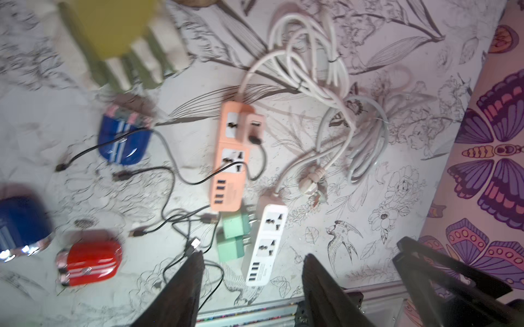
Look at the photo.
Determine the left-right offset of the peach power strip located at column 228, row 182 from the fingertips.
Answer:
left by 3.9cm
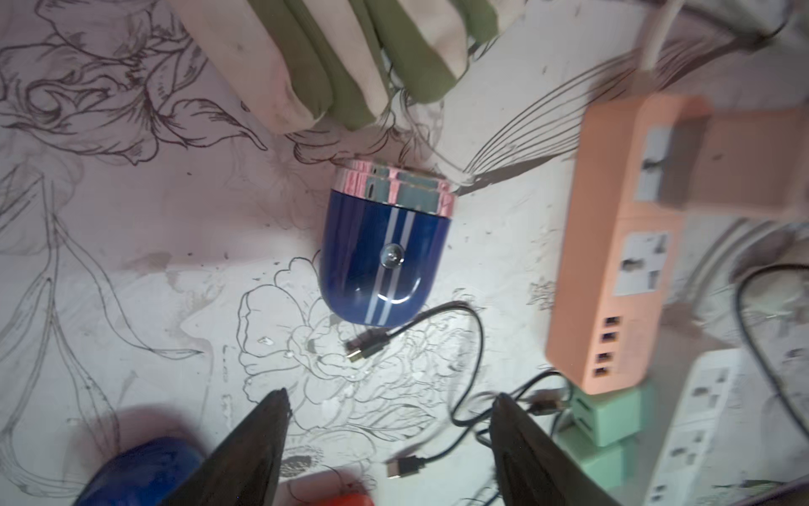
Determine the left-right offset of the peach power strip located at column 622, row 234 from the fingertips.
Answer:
right by 12.5cm
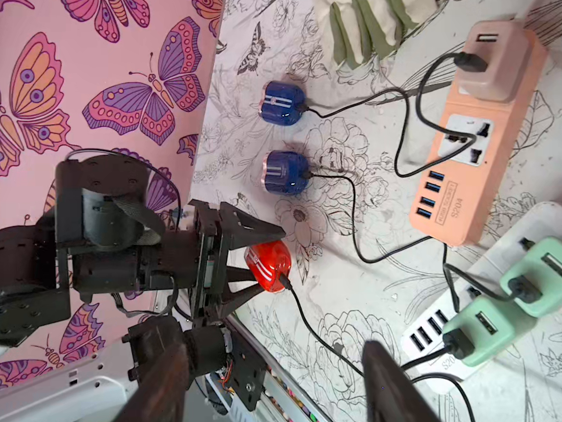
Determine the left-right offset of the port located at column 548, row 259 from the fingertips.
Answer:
right by 15.0cm
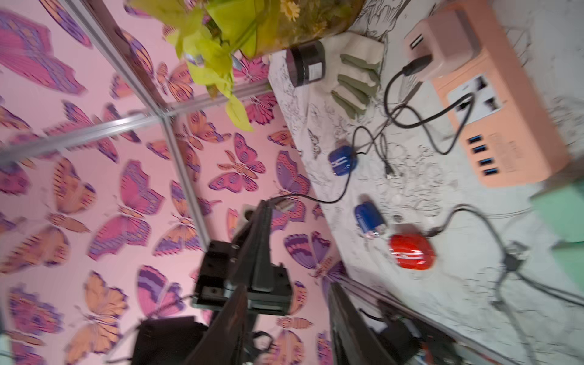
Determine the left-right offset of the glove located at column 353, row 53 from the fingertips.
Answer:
right by 10.1cm
